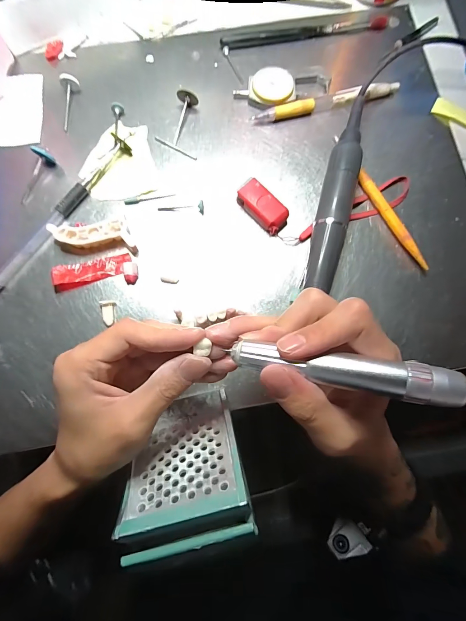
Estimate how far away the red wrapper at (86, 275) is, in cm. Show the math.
Edges: (51, 280), (130, 258)
Real span across the line of sight ≈ 6.7 cm
Apparent span = √((130 − 51)² + (280 − 258)²) = 82 px
Focal length ≈ 310 px
Depth = focal length × real span ÷ apparent span = 310 × 6.7 ÷ 82 = 25.3 cm
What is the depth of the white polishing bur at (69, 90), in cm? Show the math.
Edges: (61, 73), (66, 132)
Real span across the line of sight ≈ 5.4 cm
Apparent span = √((66 − 61)² + (132 − 73)²) = 59 px
Depth = focal length × real span ÷ apparent span = 310 × 5.4 ÷ 59 = 28.4 cm
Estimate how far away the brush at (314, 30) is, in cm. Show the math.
Edges: (219, 41), (389, 17)
Real span across the line of sight ≈ 17.0 cm
Apparent span = √((389 − 219)² + (41 − 17)²) = 172 px
Depth = focal length × real span ÷ apparent span = 310 × 17.0 ÷ 172 = 30.6 cm
